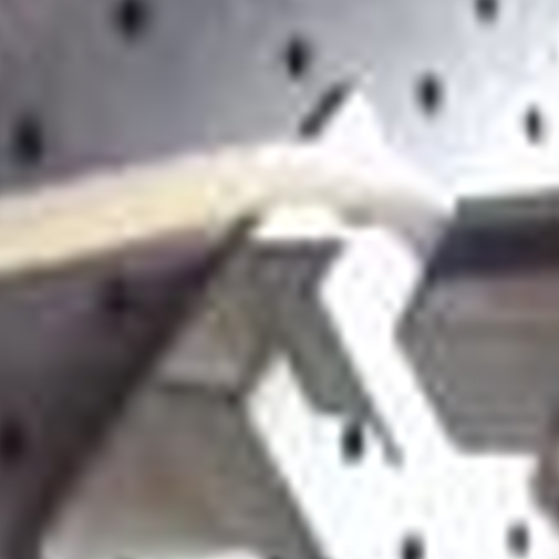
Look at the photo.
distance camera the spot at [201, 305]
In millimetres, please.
roughly 179 mm
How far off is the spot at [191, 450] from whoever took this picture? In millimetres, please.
roughly 175 mm
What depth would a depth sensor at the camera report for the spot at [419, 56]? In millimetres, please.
roughly 217 mm
